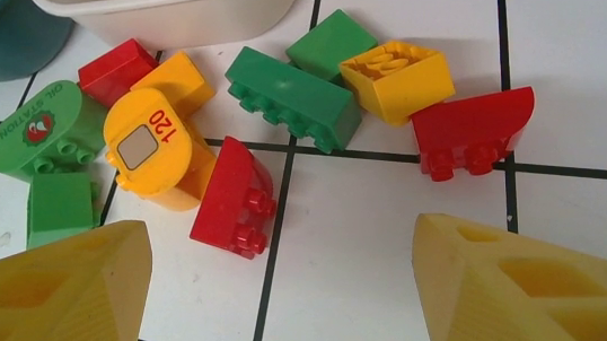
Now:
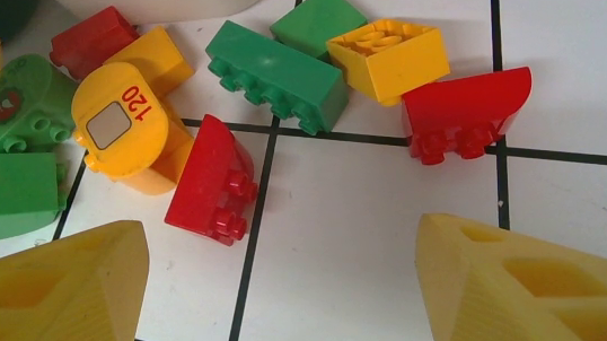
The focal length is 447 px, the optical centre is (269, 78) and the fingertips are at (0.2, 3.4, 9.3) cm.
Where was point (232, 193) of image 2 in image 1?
[251, 209]
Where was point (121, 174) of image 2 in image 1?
[149, 192]
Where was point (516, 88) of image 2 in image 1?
[519, 107]
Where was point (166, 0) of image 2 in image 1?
[188, 28]
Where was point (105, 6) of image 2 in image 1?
[127, 38]
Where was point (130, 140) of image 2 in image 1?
[157, 161]
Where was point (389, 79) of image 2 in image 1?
[396, 102]
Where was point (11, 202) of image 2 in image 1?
[51, 219]
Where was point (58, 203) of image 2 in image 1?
[92, 220]
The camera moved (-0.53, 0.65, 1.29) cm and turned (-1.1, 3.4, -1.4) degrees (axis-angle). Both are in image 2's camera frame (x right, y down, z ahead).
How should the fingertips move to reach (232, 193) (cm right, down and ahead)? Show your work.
In image 1: (251, 209)
Lens distortion: small, but the shift is too small to rely on once the turn is undone
Depth ≈ 18.3 cm
Right of the camera = (x − centre x) × depth / focal length = (232 − 269) × 18.3 / 447 = -1.5 cm
Down from the camera = (y − centre y) × depth / focal length = (193 − 78) × 18.3 / 447 = 4.7 cm
From the fingertips = (right, down, depth) − fingertips = (-1.5, 4.7, 18.3) − (0.2, 3.4, 9.3) = (-1.7, 1.3, 9.0) cm
Would closing now pinch that exact spot? no
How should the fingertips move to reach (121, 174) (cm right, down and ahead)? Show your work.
In image 1: (149, 192)
Lens distortion: small
Without the rotation = (149, 192) rotated by (1.1, -3.4, 1.4) degrees = (118, 182)
Shift in y = 182 − 174 = 8 px, too small to triangulate
Depth ≈ 18.9 cm
Right of the camera = (x − centre x) × depth / focal length = (121 − 269) × 18.9 / 447 = -6.3 cm
Down from the camera = (y − centre y) × depth / focal length = (174 − 78) × 18.9 / 447 = 4.1 cm
From the fingertips = (right, down, depth) − fingertips = (-6.3, 4.1, 18.9) − (0.2, 3.4, 9.3) = (-6.5, 0.7, 9.6) cm
Would closing now pinch that exact spot? no
